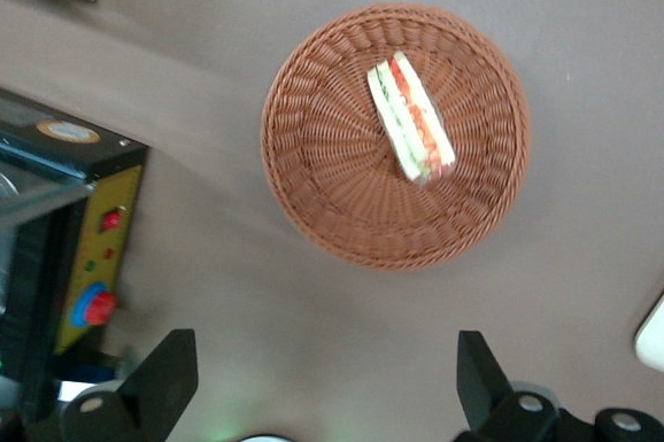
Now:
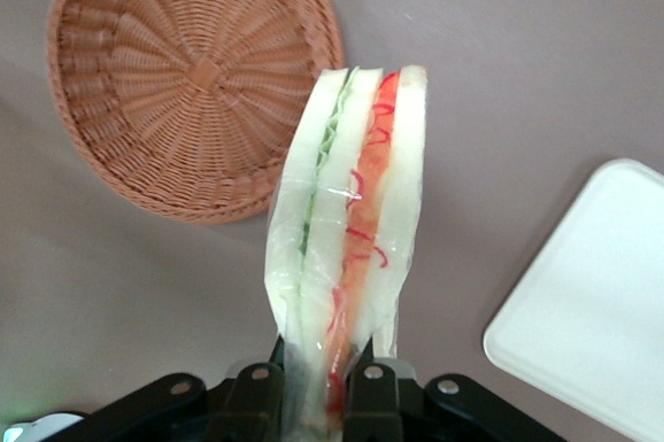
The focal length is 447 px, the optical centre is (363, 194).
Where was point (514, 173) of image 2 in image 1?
[662, 200]
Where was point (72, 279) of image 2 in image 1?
[263, 323]
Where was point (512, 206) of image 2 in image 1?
[661, 227]
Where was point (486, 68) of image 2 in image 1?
[638, 113]
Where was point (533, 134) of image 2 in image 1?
out of view
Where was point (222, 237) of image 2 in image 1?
[400, 276]
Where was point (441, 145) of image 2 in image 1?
[597, 182]
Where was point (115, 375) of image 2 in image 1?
[302, 401]
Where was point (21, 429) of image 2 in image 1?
out of view
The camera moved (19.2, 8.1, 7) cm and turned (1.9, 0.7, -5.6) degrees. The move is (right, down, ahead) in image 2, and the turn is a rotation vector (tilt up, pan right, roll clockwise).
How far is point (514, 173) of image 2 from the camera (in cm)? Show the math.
In image 1: (662, 200)
Lens distortion: small
Without the rotation = (662, 200) rotated by (-1.9, -0.7, 5.6) degrees = (652, 243)
Parallax in x = 652 − 514 = 138 px
Pixels from centre = 652 − 363 = 289 px
Depth = (focal length × move right − pixels from centre × move ahead) ÷ parallax = (447 × 19.2 − 289 × 7) ÷ 138 = (8582.4 − 2023) ÷ 138 = 6559.4 ÷ 138 = 47.5 cm
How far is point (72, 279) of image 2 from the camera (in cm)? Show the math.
In image 1: (263, 323)
Lens distortion: small
Without the rotation = (263, 323) rotated by (-1.9, -0.7, 5.6) degrees = (243, 329)
Parallax in x = 243 − 72 = 171 px
Pixels from centre = 243 − 363 = -120 px
Depth = (focal length × move right − pixels from centre × move ahead) ÷ parallax = (447 × 19.2 − (-120) × 7) ÷ 171 = (8582.4 − (-840)) ÷ 171 = 9422.4 ÷ 171 = 55.1 cm
